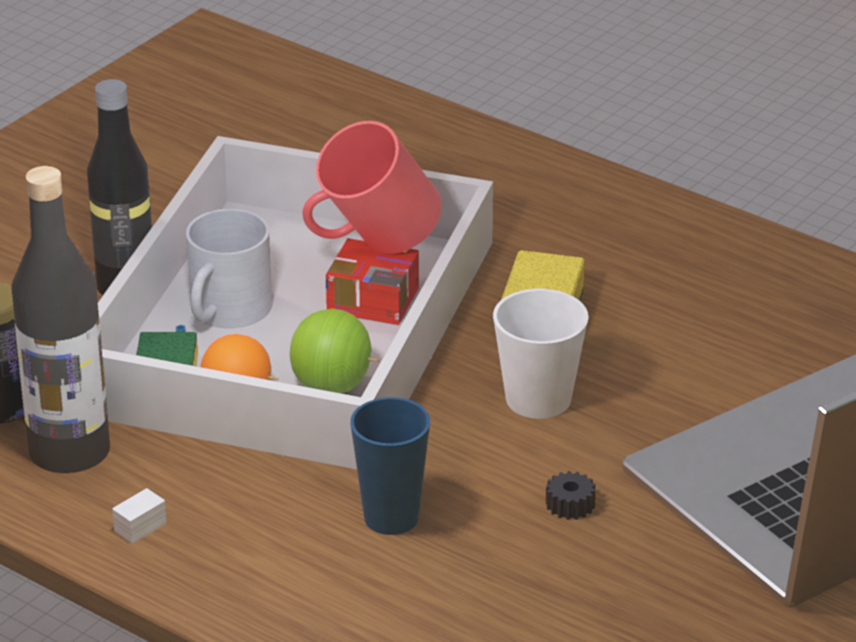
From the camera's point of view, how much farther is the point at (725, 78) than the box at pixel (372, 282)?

approx. 1.88 m

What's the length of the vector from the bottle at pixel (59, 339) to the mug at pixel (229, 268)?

approx. 0.27 m

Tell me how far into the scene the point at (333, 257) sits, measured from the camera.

approx. 2.87 m

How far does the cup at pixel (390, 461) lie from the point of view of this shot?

approx. 2.45 m

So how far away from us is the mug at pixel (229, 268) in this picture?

approx. 2.73 m

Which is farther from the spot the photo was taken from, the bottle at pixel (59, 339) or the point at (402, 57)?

the point at (402, 57)

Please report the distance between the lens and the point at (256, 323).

approx. 2.78 m

